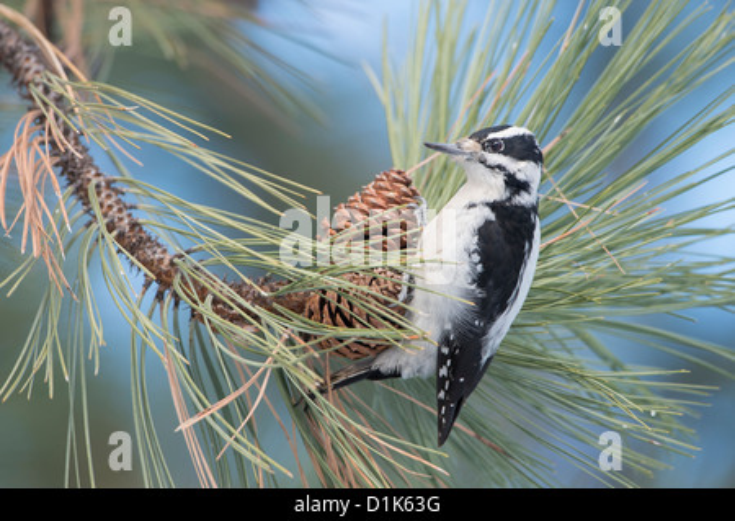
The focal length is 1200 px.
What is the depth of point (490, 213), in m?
0.632
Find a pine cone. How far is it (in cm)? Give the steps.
Location: (378, 232)
Edges: (342, 355), (396, 170)
Size in pixels = sqrt((396 - 342)^2 + (355 - 170)^2) = 193 px
True size: about 9.3 cm
Depth = focal length * true size / size in pixels = 1200 * 9.3 / 193 = 57.8 cm
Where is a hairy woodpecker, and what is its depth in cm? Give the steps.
Location: (469, 271)
Edges: (440, 445), (521, 128)
Size in pixels = sqrt((521 - 440)^2 + (445 - 128)^2) = 327 px
True size: about 16.8 cm
Depth = focal length * true size / size in pixels = 1200 * 16.8 / 327 = 61.7 cm
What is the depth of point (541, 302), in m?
0.627
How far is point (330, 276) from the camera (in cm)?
53.7
